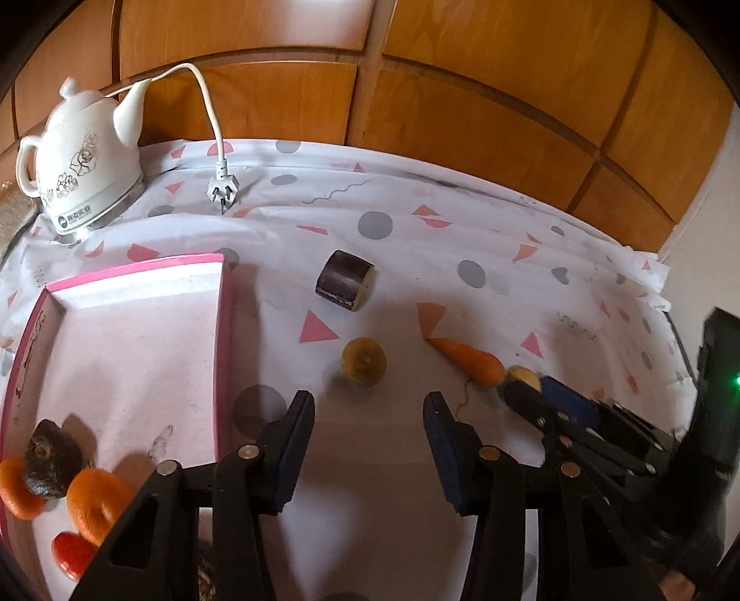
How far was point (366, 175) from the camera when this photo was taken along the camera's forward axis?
30.6cm

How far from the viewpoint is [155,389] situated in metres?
0.13

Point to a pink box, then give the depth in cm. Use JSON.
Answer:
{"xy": [139, 333], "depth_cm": 14.4}

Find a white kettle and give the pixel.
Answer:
(79,157)

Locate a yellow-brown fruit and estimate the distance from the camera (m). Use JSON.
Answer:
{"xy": [364, 361], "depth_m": 0.151}

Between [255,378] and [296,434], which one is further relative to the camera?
[255,378]

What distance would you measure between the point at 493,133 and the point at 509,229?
0.14 metres

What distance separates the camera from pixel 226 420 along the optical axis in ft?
0.40

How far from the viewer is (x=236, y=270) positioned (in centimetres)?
18.9

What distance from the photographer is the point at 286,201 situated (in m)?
0.26

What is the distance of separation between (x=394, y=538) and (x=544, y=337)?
21.2 centimetres

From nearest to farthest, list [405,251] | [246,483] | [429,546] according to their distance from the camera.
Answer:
[246,483], [429,546], [405,251]

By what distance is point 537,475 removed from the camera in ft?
0.21

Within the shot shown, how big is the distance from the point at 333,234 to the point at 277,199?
0.09m

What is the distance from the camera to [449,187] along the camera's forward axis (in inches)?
13.31

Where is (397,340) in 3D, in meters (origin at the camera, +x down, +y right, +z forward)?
(0.012, 0.021, 0.190)

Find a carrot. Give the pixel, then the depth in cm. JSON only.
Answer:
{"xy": [472, 361], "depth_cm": 17.9}

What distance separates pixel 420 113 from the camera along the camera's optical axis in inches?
11.24

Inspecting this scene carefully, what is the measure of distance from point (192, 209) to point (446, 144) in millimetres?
322

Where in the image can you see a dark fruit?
[49,458]

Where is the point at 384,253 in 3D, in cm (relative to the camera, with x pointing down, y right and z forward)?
(-5.8, 1.5, 23.4)

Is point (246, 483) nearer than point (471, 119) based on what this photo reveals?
Yes
